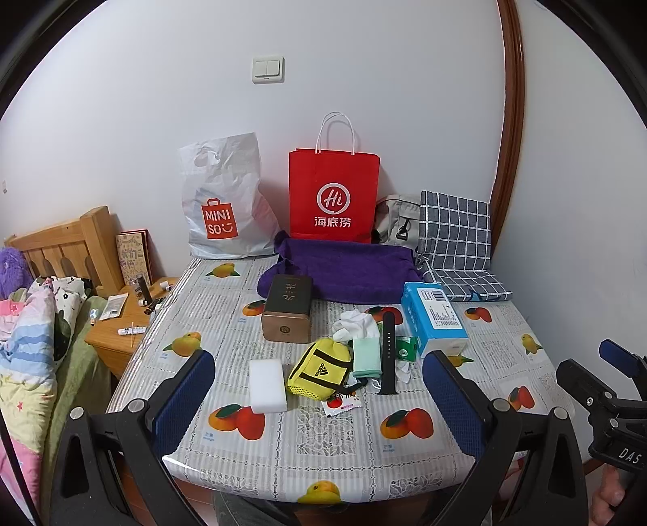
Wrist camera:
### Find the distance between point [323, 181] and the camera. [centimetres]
58.5 cm.

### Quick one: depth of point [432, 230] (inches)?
23.3 in.

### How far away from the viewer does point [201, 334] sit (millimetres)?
424 mm.

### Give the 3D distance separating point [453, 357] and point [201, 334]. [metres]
0.480 m.

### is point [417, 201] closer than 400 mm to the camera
No.

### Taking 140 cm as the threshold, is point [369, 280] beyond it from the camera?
No.

